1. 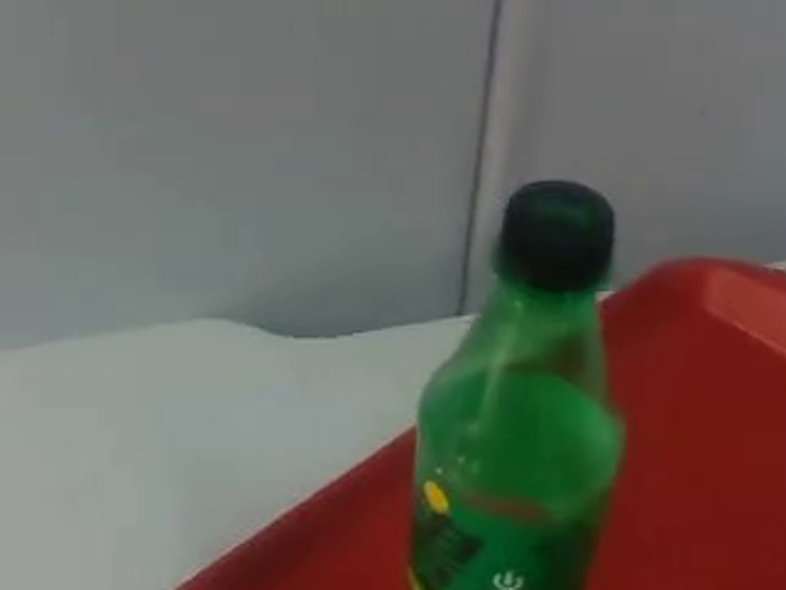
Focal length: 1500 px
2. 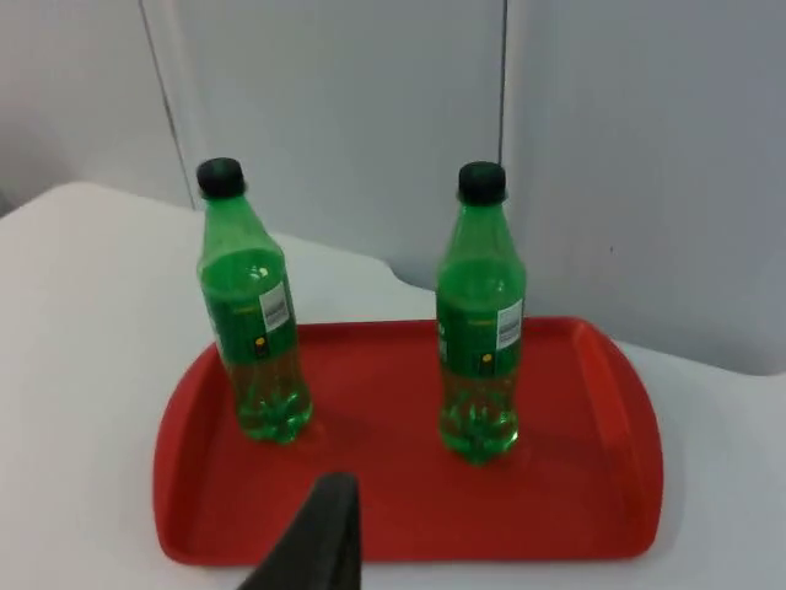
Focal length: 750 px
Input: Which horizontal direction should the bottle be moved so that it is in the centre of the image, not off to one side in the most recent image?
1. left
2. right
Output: 2
